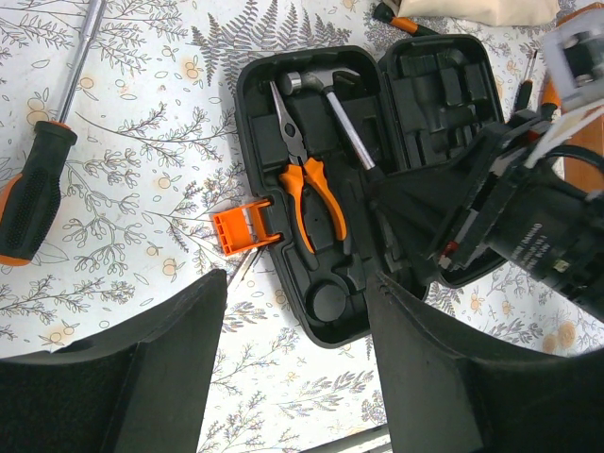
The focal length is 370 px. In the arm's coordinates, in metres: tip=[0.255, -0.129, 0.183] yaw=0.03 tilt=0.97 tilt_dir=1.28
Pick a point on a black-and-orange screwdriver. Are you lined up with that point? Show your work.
Black-and-orange screwdriver: pixel (30, 198)
Spot straight below the gripper: (210, 257)
Offset right in the image ≈ -0.120 m
Offset up in the image ≈ 0.041 m
Image right, in the arm's axes = (cos(yaw), sin(yaw)) = (cos(0.03), sin(0.03)) = (1.000, 0.030)
Image up, in the arm's axes = (-sin(yaw), cos(yaw)) = (-0.030, 1.000)
Move = offset right * image right + offset up * image up = -0.120 * (1.000, 0.030) + 0.041 * (-0.030, 1.000) = (-0.121, 0.037) m
New position = tip + move = (0.255, -0.129) + (-0.121, 0.037) = (0.134, -0.092) m
Distance to move = sqrt((-0.121)^2 + 0.037^2) = 0.127 m
Lined up (within 0.02 m)? 0.127 >= 0.02, so no
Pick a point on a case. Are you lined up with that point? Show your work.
Case: pixel (418, 104)
Spot straight below the gripper: (210, 257)
Offset right in the image ≈ 0.208 m
Offset up in the image ≈ 0.159 m
Image right, in the arm's axes = (cos(yaw), sin(yaw)) = (cos(0.03), sin(0.03)) = (1.000, 0.030)
Image up, in the arm's axes = (-sin(yaw), cos(yaw)) = (-0.030, 1.000)
Move = offset right * image right + offset up * image up = 0.208 * (1.000, 0.030) + 0.159 * (-0.030, 1.000) = (0.203, 0.165) m
New position = tip + move = (0.255, -0.129) + (0.203, 0.165) = (0.458, 0.036) m
Distance to move = sqrt(0.203^2 + 0.165^2) = 0.262 m
Lined up (within 0.02 m)? 0.262 >= 0.02, so no
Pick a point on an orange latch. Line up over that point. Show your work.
Orange latch: pixel (236, 238)
Spot straight below the gripper: (210, 257)
Offset right in the image ≈ 0.019 m
Offset up in the image ≈ 0.016 m
Image right, in the arm's axes = (cos(yaw), sin(yaw)) = (cos(0.03), sin(0.03)) = (1.000, 0.030)
Image up, in the arm's axes = (-sin(yaw), cos(yaw)) = (-0.030, 1.000)
Move = offset right * image right + offset up * image up = 0.019 * (1.000, 0.030) + 0.016 * (-0.030, 1.000) = (0.019, 0.017) m
New position = tip + move = (0.255, -0.129) + (0.019, 0.017) = (0.274, -0.112) m
Distance to move = sqrt(0.019^2 + 0.017^2) = 0.025 m
Lined up already (within 0.02 m)? 0.025 >= 0.02, so no
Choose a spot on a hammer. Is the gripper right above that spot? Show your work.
Hammer: pixel (317, 79)
Spot straight below the gripper: (210, 257)
Offset right in the image ≈ 0.081 m
Offset up in the image ≈ 0.153 m
Image right, in the arm's axes = (cos(yaw), sin(yaw)) = (cos(0.03), sin(0.03)) = (1.000, 0.030)
Image up, in the arm's axes = (-sin(yaw), cos(yaw)) = (-0.030, 1.000)
Move = offset right * image right + offset up * image up = 0.081 * (1.000, 0.030) + 0.153 * (-0.030, 1.000) = (0.076, 0.155) m
New position = tip + move = (0.255, -0.129) + (0.076, 0.155) = (0.331, 0.026) m
Distance to move = sqrt(0.076^2 + 0.155^2) = 0.173 m
Lined up (within 0.02 m)? 0.173 >= 0.02, so no
